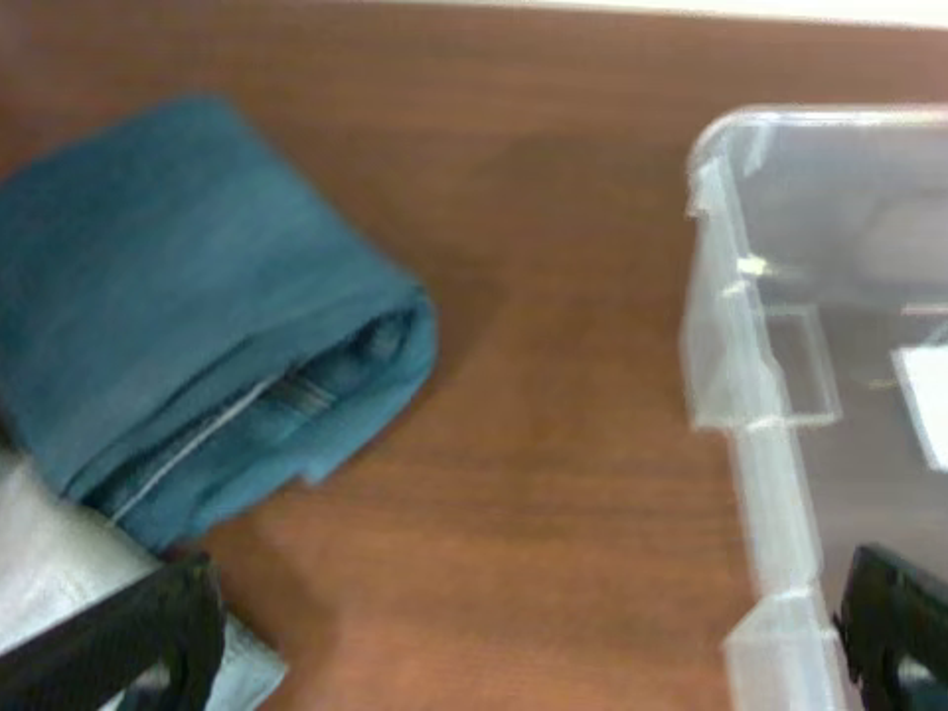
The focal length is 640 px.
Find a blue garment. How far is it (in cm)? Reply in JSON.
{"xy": [202, 334], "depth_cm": 30.0}
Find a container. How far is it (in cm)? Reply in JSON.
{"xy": [925, 326], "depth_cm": 36.6}
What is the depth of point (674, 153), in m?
0.44
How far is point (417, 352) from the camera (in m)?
0.34
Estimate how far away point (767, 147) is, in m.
0.27
